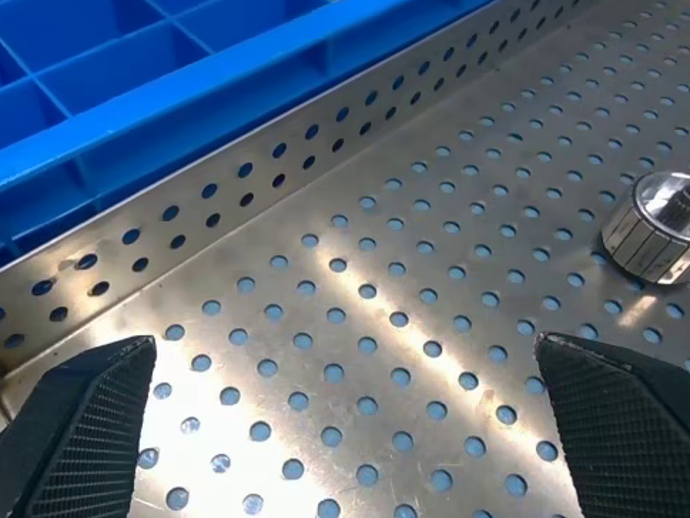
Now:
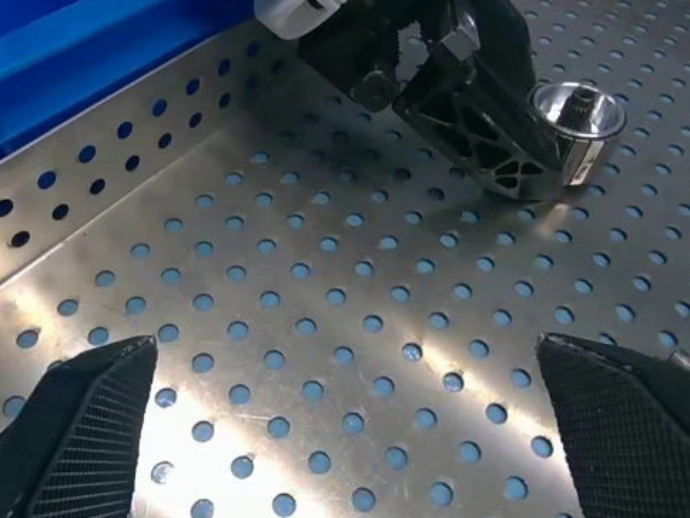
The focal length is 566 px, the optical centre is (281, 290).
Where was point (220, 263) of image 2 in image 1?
[288, 328]
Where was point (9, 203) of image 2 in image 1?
[94, 257]
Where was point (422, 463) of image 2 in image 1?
out of view
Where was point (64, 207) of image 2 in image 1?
[144, 260]
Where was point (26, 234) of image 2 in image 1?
[106, 284]
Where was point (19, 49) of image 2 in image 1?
[119, 116]
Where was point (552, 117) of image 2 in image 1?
[652, 209]
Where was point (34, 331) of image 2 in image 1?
hidden
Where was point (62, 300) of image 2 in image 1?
hidden
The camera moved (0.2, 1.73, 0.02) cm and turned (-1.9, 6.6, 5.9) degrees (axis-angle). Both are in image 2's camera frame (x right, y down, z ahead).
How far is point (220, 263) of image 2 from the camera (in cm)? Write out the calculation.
Same point in image 1: (288, 328)
Lens distortion: small
Without the rotation = (288, 328) rotated by (1.9, -6.6, -5.9) degrees = (226, 312)
Parallax in y = 312 - 263 = 49 px
Pixels from centre = 312 - 290 = 22 px
Depth = (focal length * move down - pixels from centre * move ahead) / parallax = (566 * 1.73 - 22 * 0.02) / 49 = (979.18 - 0.44) / 49 = 978.74 / 49 = 20.0 cm
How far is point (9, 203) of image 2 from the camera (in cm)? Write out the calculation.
Same point in image 1: (94, 257)
Lens distortion: small
Without the rotation = (94, 257) rotated by (1.9, -6.6, -5.9) degrees = (15, 260)
Parallax in y = 260 - 203 = 57 px
Pixels from centre = 260 - 290 = -30 px
Depth = (focal length * move down - pixels from centre * move ahead) / parallax = (566 * 1.73 - (-30) * 0.02) / 57 = (979.18 - (-0.6)) / 57 = 979.78 / 57 = 17.2 cm
